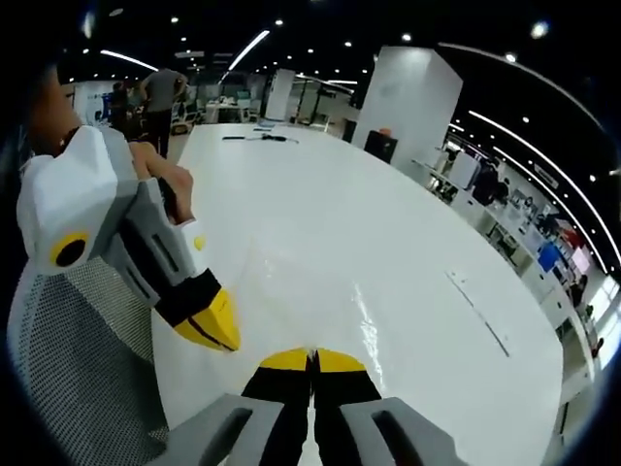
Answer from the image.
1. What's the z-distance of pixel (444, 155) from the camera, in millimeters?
1804 mm
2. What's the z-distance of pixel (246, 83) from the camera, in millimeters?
3516 mm
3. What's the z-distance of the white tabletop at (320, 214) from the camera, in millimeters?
483 mm
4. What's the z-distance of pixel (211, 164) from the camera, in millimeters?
574 mm
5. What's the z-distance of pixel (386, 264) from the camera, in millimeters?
397 mm
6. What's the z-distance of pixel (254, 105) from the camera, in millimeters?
3860 mm
